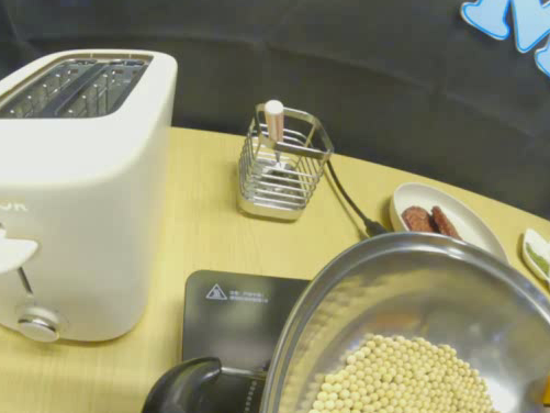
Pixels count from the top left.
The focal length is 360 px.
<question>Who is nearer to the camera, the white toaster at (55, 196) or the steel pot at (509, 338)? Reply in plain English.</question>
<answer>That would be the white toaster.</answer>
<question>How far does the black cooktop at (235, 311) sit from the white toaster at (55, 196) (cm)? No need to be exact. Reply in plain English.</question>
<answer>roughly 15 cm</answer>
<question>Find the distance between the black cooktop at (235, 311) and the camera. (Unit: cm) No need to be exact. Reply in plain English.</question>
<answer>22 cm, roughly.</answer>
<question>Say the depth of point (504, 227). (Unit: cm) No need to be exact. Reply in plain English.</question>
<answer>It's about 64 cm away.</answer>
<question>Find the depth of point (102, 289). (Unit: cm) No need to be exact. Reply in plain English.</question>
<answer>It's about 17 cm away.</answer>
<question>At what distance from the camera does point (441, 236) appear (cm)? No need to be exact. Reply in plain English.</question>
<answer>It's 22 cm away.</answer>
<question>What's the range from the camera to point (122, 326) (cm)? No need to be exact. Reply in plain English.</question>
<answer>21 cm or so.</answer>
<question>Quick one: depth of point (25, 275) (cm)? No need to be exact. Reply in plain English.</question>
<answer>Close to 14 cm.</answer>
